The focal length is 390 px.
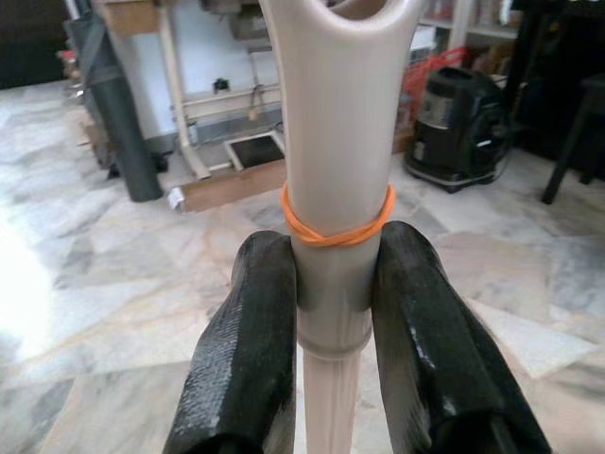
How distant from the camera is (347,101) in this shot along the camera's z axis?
0.205 feet

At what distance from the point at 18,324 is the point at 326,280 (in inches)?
50.27

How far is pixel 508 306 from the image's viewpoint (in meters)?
1.021

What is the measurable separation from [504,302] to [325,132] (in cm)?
112.5

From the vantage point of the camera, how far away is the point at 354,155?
0.067m

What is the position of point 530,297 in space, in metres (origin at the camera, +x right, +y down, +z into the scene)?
(0.609, 0.195, 1.044)

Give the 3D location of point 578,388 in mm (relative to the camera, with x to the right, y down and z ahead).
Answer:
(598, 359, 849)

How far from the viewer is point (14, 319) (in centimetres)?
106.6

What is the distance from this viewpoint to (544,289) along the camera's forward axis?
41.89 inches

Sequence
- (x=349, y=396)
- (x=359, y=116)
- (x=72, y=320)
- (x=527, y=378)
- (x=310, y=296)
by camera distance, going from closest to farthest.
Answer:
1. (x=359, y=116)
2. (x=310, y=296)
3. (x=349, y=396)
4. (x=527, y=378)
5. (x=72, y=320)

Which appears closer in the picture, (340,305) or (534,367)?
(340,305)

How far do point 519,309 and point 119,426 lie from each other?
100.6cm

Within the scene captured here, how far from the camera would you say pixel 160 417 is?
2.765 feet

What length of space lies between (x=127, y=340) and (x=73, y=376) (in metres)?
0.138

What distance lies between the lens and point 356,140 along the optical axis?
2.60 inches

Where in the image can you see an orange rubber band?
(337,239)

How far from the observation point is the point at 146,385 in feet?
2.947

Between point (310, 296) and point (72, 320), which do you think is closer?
point (310, 296)
